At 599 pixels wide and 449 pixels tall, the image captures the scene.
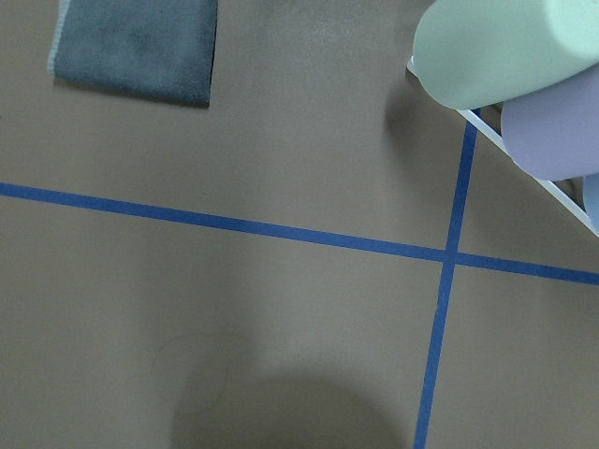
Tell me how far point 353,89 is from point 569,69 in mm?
167

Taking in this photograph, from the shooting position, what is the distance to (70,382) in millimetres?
351

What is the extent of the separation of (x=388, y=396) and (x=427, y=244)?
12.9 cm

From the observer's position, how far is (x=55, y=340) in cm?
35.0

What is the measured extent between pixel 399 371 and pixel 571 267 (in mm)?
167

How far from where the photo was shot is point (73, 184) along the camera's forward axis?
34.7 centimetres

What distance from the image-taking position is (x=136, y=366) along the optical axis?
1.155ft

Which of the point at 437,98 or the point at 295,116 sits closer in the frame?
the point at 437,98

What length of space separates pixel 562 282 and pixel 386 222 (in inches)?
6.12

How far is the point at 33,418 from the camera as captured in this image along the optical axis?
351mm

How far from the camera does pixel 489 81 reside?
242mm

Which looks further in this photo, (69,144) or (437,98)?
(69,144)

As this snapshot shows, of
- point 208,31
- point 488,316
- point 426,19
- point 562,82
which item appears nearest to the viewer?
point 562,82

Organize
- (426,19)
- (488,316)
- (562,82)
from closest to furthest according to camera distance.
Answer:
(562,82)
(426,19)
(488,316)

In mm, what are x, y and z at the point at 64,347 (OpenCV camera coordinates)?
(-192, 101, 350)

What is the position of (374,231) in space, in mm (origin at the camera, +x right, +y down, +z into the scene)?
(61, 7, 354)

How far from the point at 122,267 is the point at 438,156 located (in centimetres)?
27.2

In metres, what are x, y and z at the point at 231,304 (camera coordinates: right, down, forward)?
(-0.056, 0.066, 0.353)

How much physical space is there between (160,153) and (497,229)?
28.1 centimetres

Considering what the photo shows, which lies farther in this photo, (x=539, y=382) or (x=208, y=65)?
(x=539, y=382)

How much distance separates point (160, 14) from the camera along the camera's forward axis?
336mm

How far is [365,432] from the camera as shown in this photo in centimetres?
35.8

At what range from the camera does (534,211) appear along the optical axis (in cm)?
35.6
